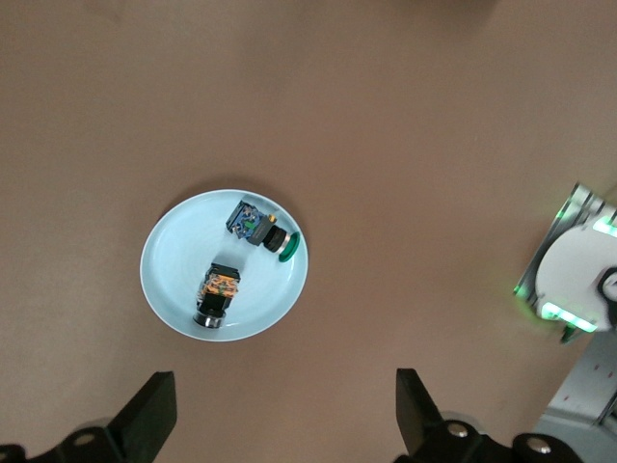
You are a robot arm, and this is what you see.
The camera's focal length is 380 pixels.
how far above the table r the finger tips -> Around 28.2 centimetres.
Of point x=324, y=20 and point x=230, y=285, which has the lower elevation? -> Point x=324, y=20.
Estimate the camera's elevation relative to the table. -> Around 41.4 centimetres.
